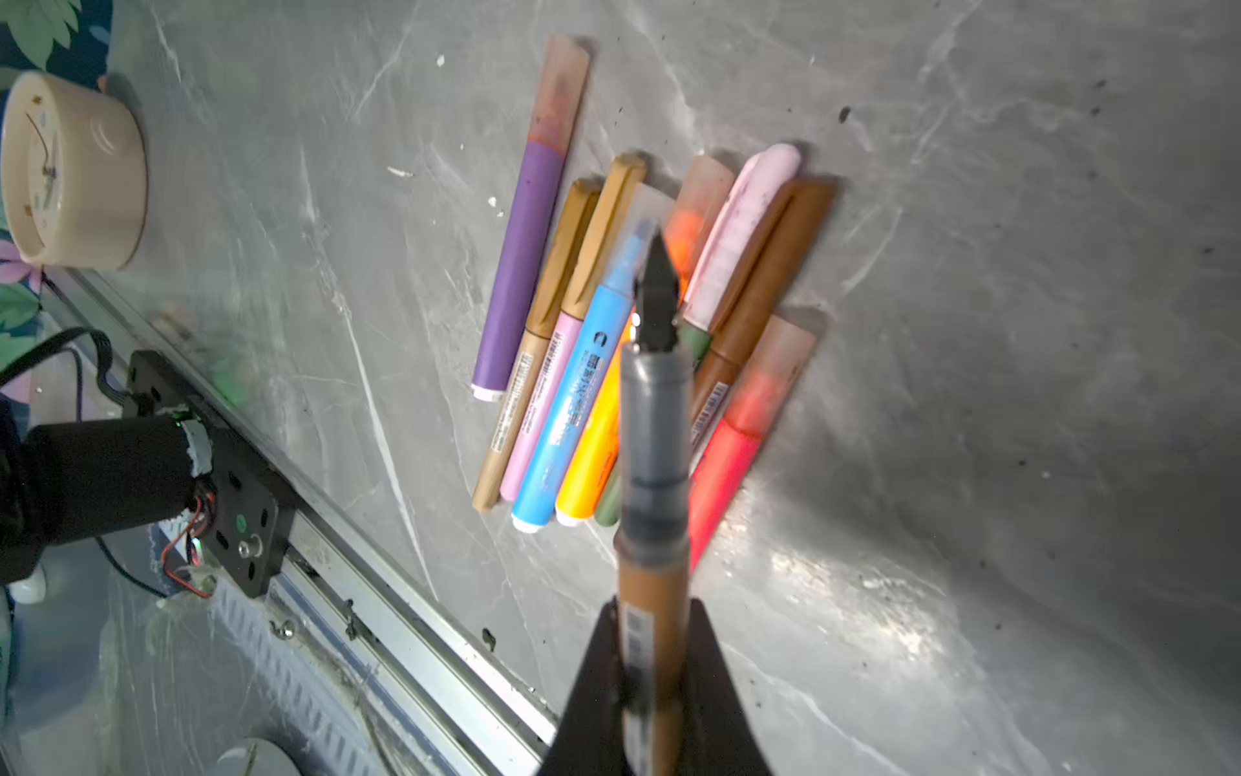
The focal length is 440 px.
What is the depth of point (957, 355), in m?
0.13
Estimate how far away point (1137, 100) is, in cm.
10.9
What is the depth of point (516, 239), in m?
0.17
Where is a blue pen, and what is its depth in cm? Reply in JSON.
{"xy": [652, 205], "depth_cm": 15.2}
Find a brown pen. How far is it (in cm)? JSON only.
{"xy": [786, 233], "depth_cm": 13.3}
